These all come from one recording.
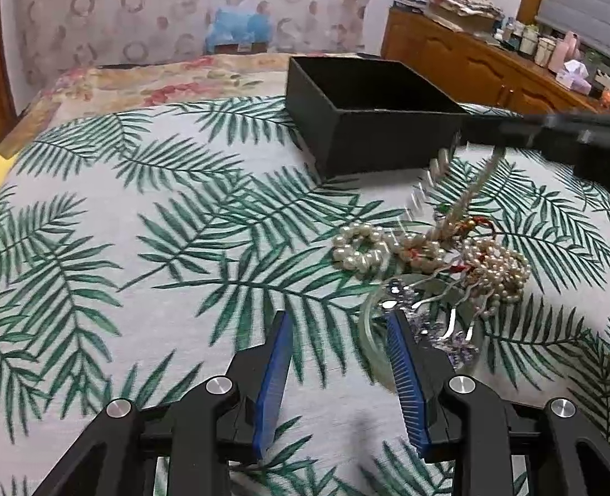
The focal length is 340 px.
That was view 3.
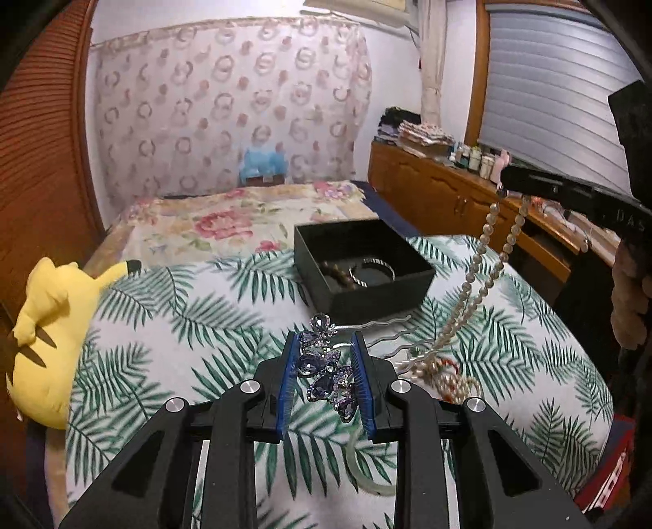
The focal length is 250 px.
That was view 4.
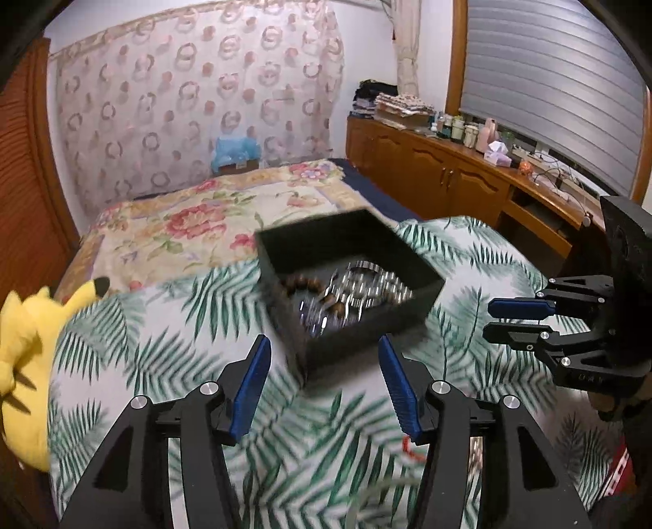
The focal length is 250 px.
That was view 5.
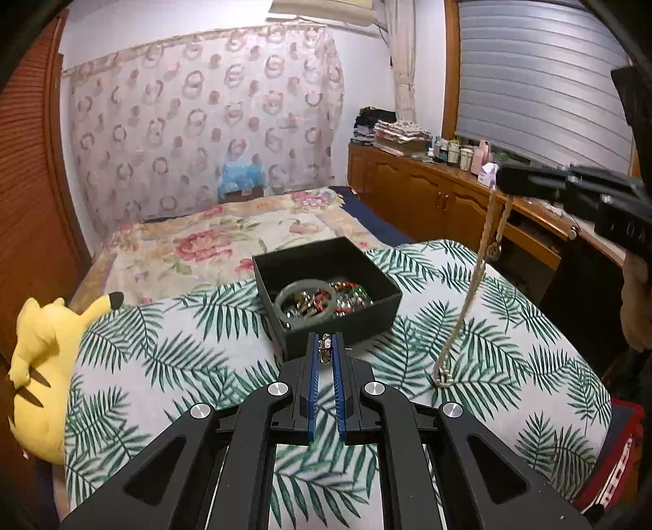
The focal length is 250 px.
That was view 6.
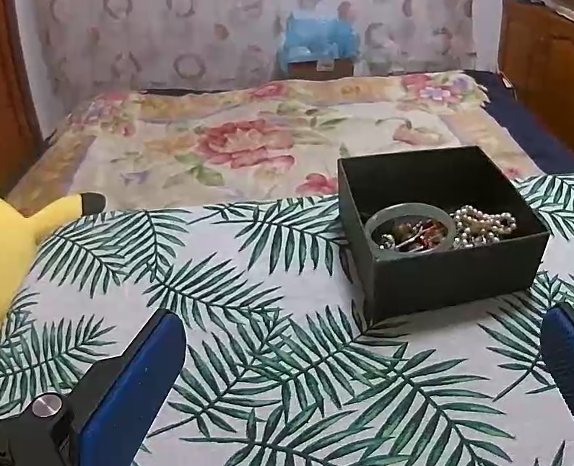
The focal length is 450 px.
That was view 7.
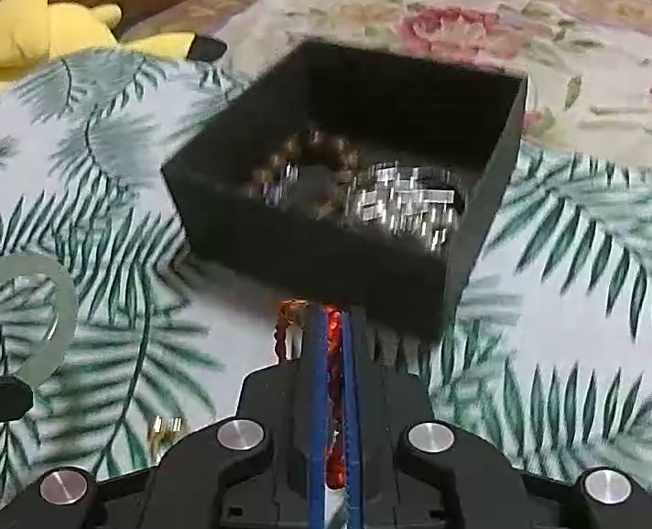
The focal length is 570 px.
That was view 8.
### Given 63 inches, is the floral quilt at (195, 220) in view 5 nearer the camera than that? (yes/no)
Yes.

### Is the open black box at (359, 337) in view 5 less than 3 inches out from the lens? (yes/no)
No.

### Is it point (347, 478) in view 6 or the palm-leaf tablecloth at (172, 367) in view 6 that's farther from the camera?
The palm-leaf tablecloth at (172, 367) in view 6.

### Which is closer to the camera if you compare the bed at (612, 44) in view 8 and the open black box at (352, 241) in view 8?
The open black box.

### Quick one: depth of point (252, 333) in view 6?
10.7 inches.

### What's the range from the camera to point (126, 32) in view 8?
38.5 inches.

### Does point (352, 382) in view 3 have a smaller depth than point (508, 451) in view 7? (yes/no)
Yes.

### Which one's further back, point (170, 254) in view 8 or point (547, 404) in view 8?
Point (170, 254) in view 8.

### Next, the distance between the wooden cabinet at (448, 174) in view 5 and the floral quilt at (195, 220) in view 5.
52.3 inches.

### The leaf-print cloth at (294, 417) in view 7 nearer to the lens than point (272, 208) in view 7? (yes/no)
Yes.

